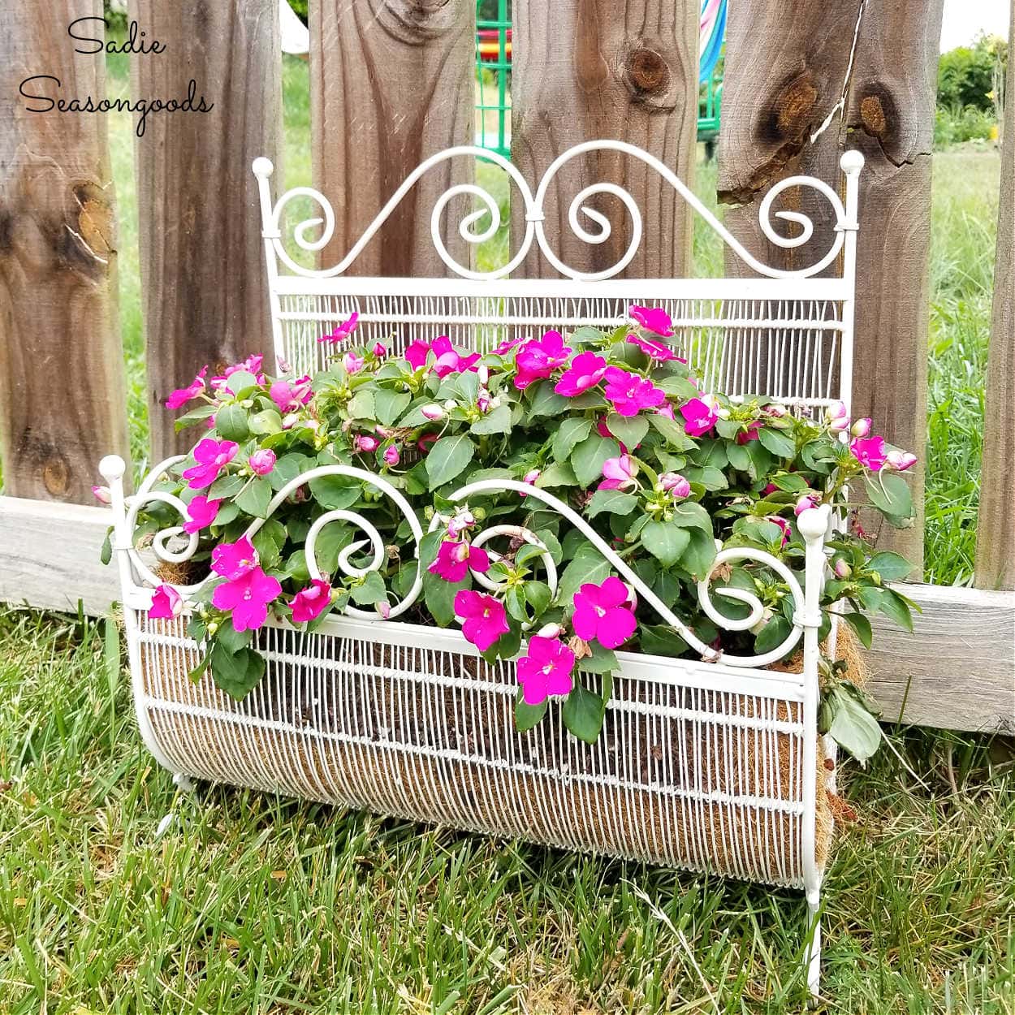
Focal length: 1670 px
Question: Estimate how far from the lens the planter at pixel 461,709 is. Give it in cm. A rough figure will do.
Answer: ~99 cm

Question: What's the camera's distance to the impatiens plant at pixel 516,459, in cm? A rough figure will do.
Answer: ~99 cm

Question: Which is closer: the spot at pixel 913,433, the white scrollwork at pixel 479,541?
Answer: the white scrollwork at pixel 479,541

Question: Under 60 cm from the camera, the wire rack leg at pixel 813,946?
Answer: no

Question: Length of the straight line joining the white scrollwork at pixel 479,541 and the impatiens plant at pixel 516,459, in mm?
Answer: ~82 mm

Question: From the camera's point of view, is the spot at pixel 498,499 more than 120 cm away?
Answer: no

